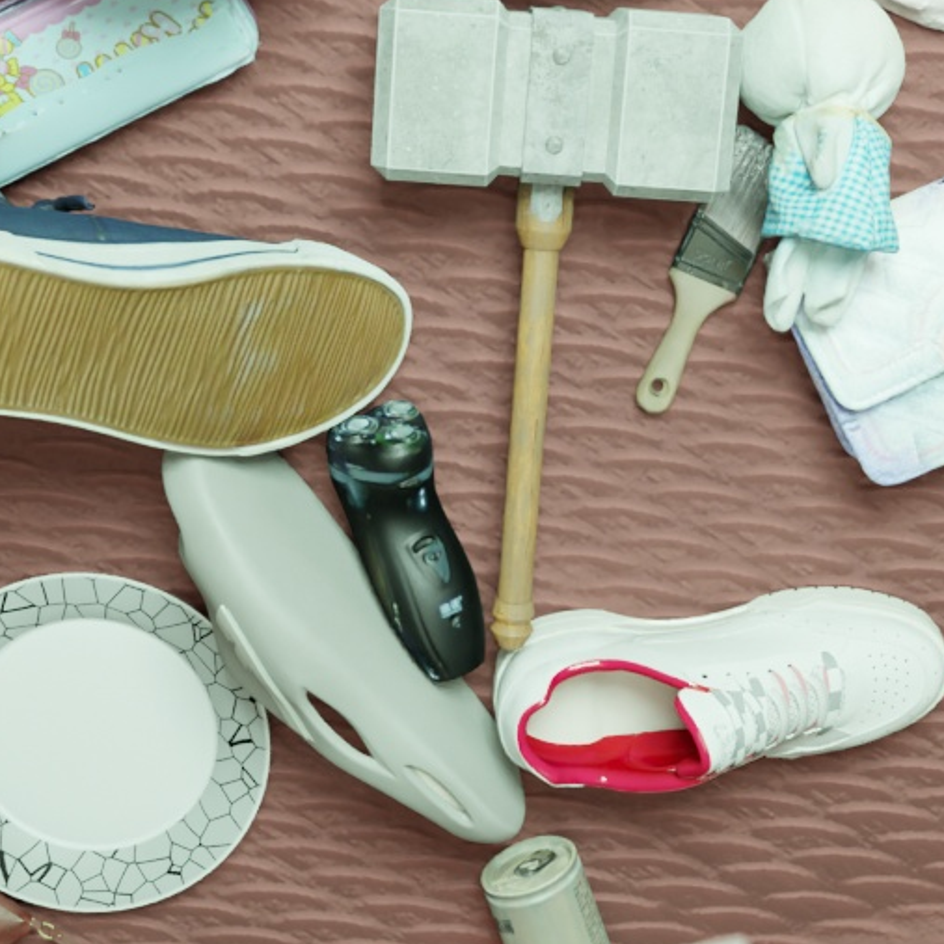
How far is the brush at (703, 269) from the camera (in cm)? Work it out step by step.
Opposite edges: (767, 138), (647, 412)
Real size parallel to the image plane ≈ 14.9 cm
Size in pixels = √((767 − 647)² + (412 − 138)²) = 299 px
Focal length ≈ 1710 px
Depth = focal length × real size ÷ size in pixels = 1710 × 14.9 ÷ 299 = 85.2 cm
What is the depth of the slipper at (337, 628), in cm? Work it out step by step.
Opposite edges: (171, 453), (485, 843)
Real size parallel to the image plane ≈ 24.9 cm
Size in pixels = √((485 − 171)² + (843 − 453)²) = 501 px
Depth = focal length × real size ÷ size in pixels = 1710 × 24.9 ÷ 501 = 85.0 cm
